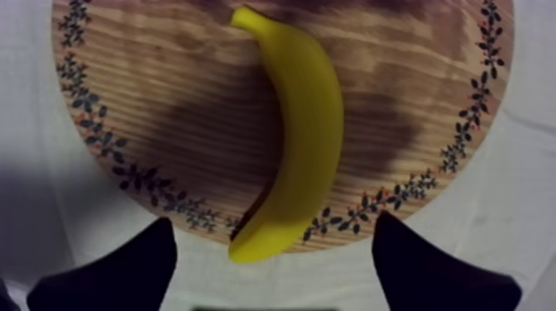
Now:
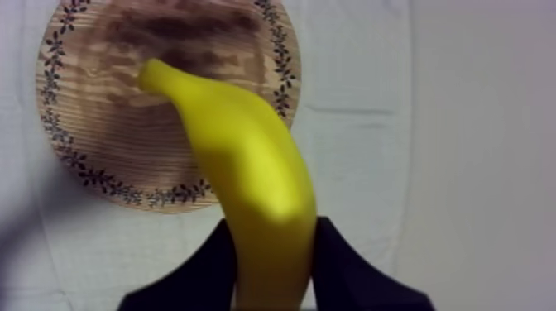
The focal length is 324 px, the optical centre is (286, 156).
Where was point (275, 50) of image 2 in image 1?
[484, 10]
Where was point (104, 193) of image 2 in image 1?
[154, 205]
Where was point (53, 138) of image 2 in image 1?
[74, 105]
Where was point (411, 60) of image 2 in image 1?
out of view
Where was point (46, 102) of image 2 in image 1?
[67, 42]
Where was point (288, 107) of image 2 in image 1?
[485, 110]
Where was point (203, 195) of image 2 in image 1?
[323, 232]
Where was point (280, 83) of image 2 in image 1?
[483, 69]
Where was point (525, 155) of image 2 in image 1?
out of view
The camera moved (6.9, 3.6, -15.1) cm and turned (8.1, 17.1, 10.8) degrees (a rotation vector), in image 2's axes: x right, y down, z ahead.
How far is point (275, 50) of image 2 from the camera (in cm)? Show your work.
Match in image 1: (484, 10)
Lens distortion: too large to triangulate
Estimated depth ≈ 36.2 cm
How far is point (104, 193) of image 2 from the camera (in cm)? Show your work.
Match in image 1: (154, 205)
Lens distortion: too large to triangulate
Estimated depth ≈ 30.1 cm
